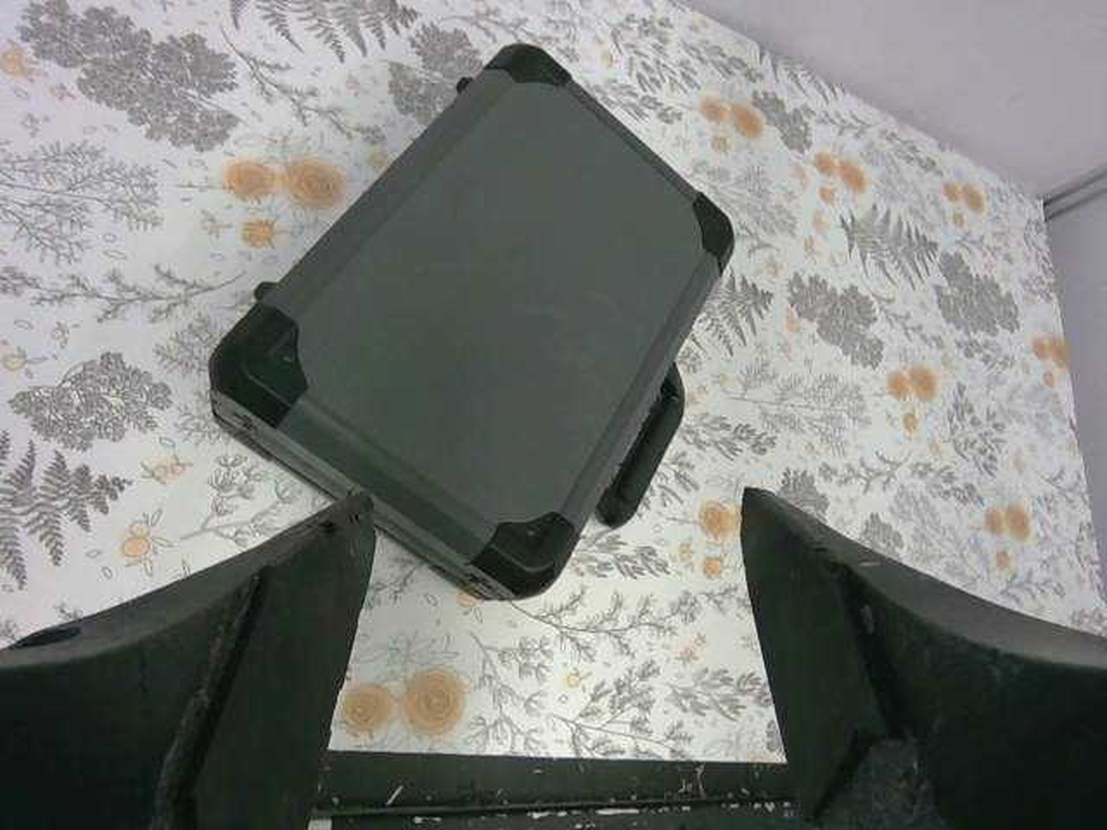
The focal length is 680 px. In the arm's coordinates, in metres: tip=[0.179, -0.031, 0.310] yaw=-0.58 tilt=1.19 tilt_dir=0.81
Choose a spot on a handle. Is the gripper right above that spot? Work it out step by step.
Handle: pixel (620, 500)
Spot straight below the gripper: (349, 576)
Error right in the image ~ 0.178 m
Error up in the image ~ 0.055 m
Image right, in the arm's axes = (cos(yaw), sin(yaw)) = (cos(-0.58), sin(-0.58)) = (0.836, -0.548)
Image up, in the arm's axes = (-sin(yaw), cos(yaw)) = (0.548, 0.836)
Move = error right * image right + error up * image up = 0.178 * (0.836, -0.548) + 0.055 * (0.548, 0.836) = (0.179, -0.052) m
Goal = tip + move = (0.179, -0.031) + (0.179, -0.052) = (0.358, -0.083) m
Length of the move = sqrt(0.179**2 + (-0.052)**2) = 0.186 m
Lined up (within 0.02 m)? 0.186 >= 0.02, so no
